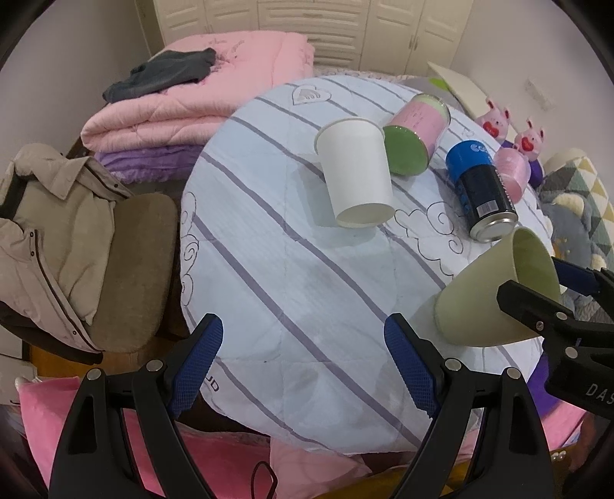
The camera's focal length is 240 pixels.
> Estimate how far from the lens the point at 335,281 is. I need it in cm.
Roughly 19.4 cm from the viewpoint.
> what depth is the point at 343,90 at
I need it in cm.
31.9 cm from the camera.
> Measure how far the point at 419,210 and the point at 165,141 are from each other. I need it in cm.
That's roughly 83.6 cm.
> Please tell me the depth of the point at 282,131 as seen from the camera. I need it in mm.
Close to 270 mm.
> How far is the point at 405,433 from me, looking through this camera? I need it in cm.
The camera is 14.2 cm from the point at 405,433.
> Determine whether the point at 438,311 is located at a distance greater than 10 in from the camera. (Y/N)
N
